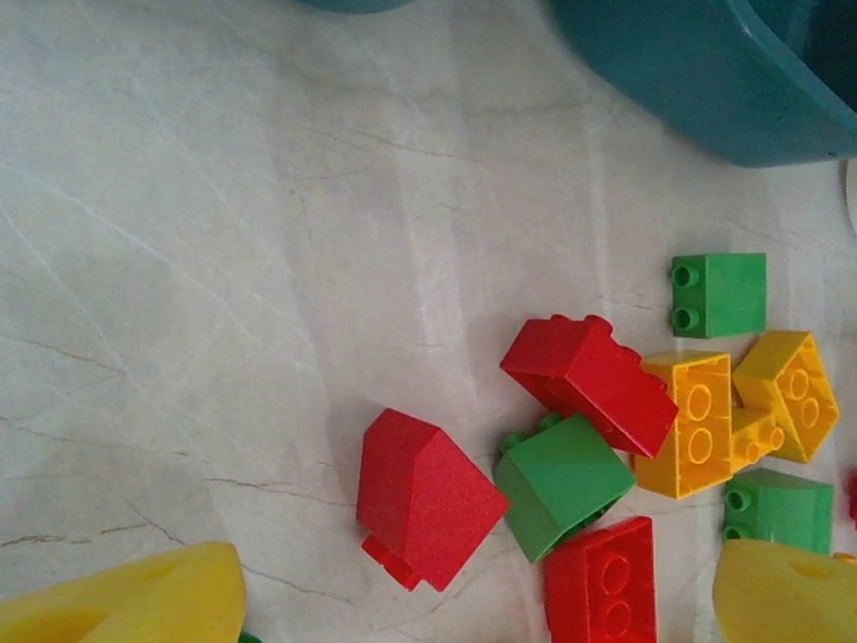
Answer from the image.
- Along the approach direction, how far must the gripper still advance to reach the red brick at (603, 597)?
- 2.7in
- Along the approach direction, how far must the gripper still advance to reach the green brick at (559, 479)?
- 2.8in
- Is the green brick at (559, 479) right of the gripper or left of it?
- right
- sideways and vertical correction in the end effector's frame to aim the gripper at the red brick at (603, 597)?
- right: 1.6in, then down: 3.3in
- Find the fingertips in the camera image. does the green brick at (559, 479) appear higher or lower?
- higher
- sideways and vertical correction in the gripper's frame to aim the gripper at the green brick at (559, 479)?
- right: 1.0in, then down: 1.5in
